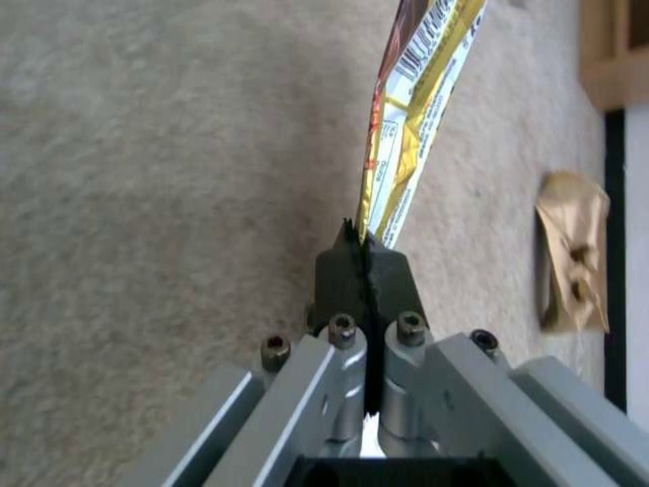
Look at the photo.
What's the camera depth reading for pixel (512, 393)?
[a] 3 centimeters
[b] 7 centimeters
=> b
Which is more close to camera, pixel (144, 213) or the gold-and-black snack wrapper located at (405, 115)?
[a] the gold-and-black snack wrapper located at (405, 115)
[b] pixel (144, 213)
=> b
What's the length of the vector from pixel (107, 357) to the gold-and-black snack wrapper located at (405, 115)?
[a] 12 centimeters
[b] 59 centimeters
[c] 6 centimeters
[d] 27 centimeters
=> a
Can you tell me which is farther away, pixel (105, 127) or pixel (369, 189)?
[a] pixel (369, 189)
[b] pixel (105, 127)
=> a
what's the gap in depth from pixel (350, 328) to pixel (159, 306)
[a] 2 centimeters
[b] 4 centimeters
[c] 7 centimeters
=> a
